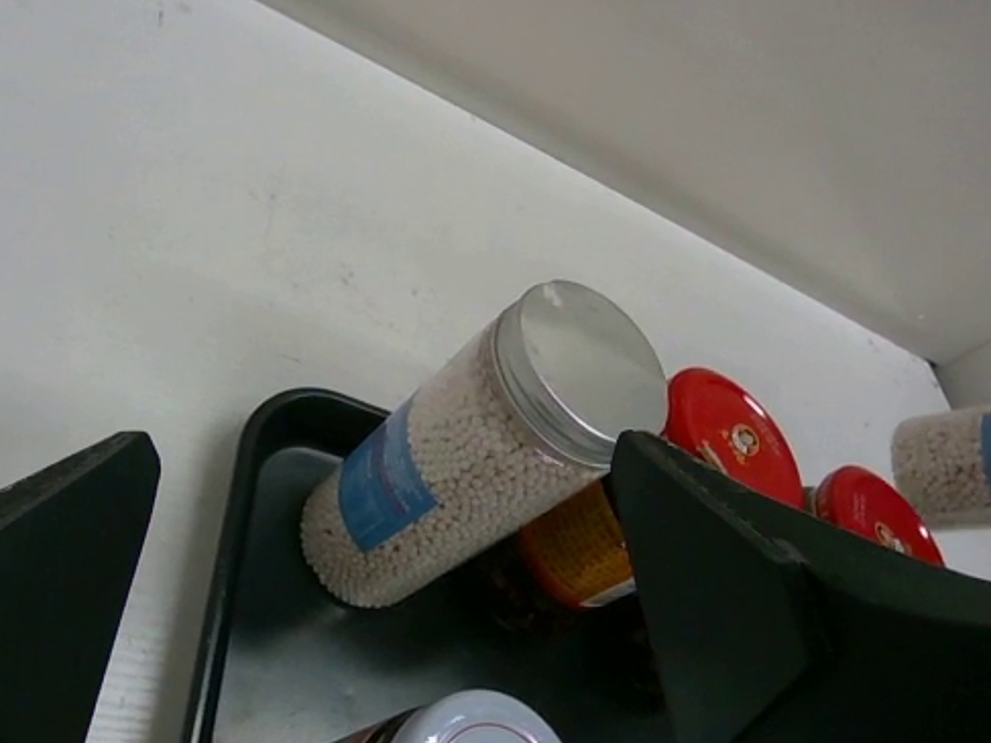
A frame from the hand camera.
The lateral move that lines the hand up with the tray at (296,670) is 3.6 cm to the left.
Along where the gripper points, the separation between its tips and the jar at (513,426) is 4.8 cm.
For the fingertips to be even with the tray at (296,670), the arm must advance 1.6 cm.
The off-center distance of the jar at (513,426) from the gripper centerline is 3.5 cm to the right.
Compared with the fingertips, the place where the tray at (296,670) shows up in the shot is lower.
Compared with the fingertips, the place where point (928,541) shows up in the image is lower.
